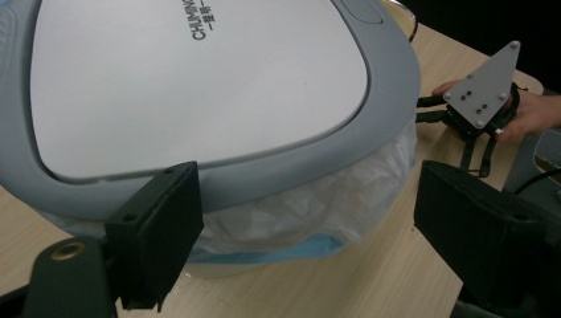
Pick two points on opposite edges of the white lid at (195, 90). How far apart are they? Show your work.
True size ≈ 14.4 cm
Edges: (32, 90), (364, 90)
Size in the image = 364 - 32 = 332 px
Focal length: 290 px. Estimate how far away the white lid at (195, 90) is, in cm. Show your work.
Depth = focal length × true size / size in the image = 290 × 14.4 / 332 = 12.6 cm
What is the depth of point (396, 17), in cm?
39.1
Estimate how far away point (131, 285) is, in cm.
6.5
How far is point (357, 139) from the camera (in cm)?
12.1
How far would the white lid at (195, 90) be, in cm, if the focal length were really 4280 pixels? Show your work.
Depth = focal length × true size / size in the image = 4280 × 14.4 / 332 = 185.6 cm
